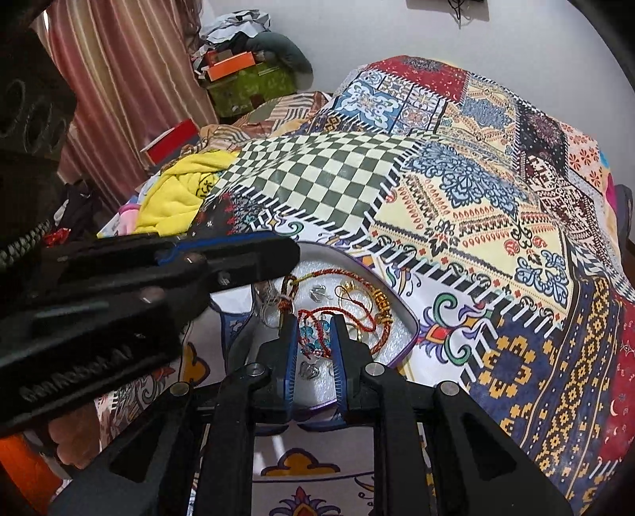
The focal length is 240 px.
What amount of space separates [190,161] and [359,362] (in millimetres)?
480

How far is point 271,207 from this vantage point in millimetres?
224

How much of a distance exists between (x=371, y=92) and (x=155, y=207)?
0.500 metres

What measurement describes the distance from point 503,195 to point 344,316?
171 millimetres

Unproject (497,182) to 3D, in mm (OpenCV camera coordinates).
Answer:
(173, -73, 167)

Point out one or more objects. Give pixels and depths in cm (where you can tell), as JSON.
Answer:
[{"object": "red braided cord bracelet", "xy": [337, 274]}, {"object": "shallow tray", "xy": [401, 306], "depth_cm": 12.0}, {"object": "patchwork bedspread", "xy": [457, 206], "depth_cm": 15.8}]

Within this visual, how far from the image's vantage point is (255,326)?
13.1cm

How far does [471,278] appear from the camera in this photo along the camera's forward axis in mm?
134

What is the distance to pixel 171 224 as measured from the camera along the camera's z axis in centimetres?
37.9

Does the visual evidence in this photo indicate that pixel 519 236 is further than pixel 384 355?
Yes

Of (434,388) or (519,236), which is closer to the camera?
(434,388)

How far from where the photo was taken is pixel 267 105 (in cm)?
94.5

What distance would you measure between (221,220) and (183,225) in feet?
0.644

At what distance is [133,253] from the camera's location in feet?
0.298

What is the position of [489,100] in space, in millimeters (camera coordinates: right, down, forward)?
(419, -379, 359)

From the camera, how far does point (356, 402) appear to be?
0.221 ft

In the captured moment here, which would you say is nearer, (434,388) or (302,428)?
(434,388)

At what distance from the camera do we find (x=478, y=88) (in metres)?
0.378
